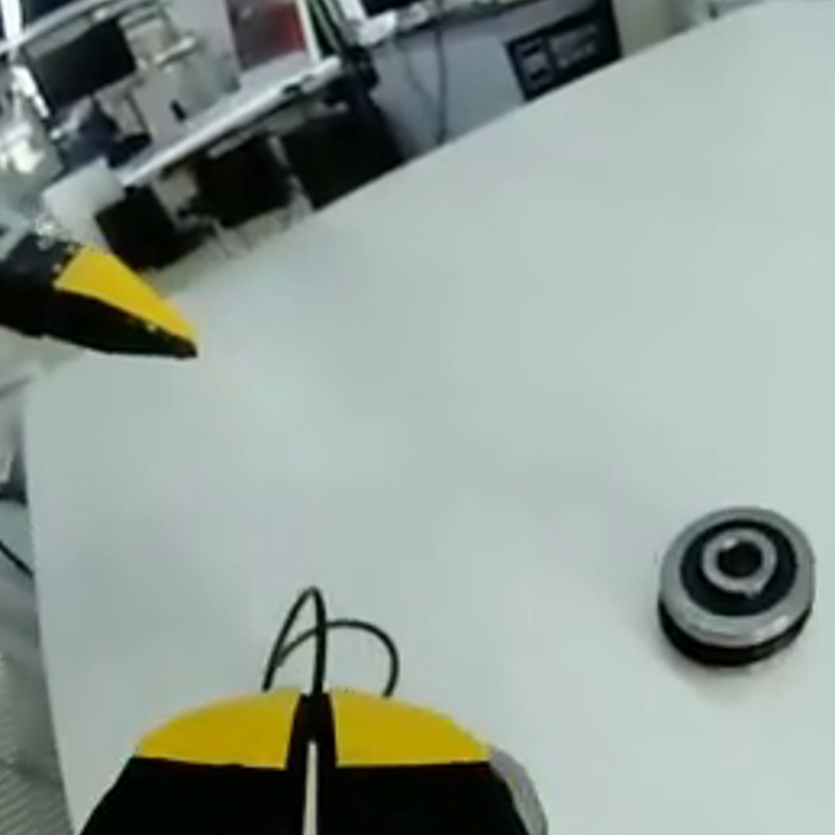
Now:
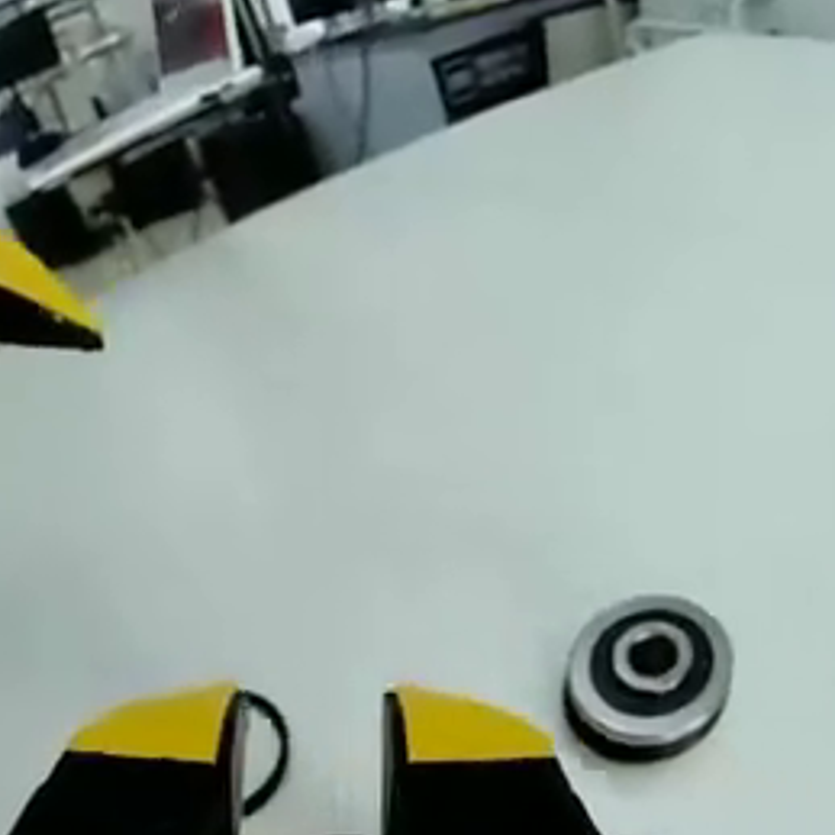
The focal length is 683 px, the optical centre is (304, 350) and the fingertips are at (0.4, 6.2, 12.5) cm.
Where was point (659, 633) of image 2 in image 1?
[744, 540]
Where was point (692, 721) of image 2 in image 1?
[780, 621]
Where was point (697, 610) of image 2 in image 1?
[778, 518]
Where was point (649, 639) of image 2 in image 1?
[735, 546]
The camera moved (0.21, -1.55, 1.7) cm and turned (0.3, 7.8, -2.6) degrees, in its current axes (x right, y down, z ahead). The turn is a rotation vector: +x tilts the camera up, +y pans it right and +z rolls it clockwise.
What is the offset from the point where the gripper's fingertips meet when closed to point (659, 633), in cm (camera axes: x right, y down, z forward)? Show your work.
Match in image 1: (744, 540)
Lens distortion: too large to triangulate
Depth ≈ 14.0 cm
Right of the camera ≈ 8.6 cm
Down from the camera ≈ 6.9 cm
Offset = (right, down, depth) − fingertips = (8.6, 6.9, 14.0) − (0.4, 6.2, 12.5) = (8.2, 0.7, 1.5) cm
Between the fingers? no
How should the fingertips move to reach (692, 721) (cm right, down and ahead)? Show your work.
Match in image 1: (780, 621)
Lens distortion: too large to triangulate
Depth ≈ 11.9 cm
Right of the camera ≈ 8.7 cm
Down from the camera ≈ 8.3 cm
Offset = (right, down, depth) − fingertips = (8.7, 8.3, 11.9) − (0.4, 6.2, 12.5) = (8.3, 2.1, -0.6) cm
Between the fingers? no
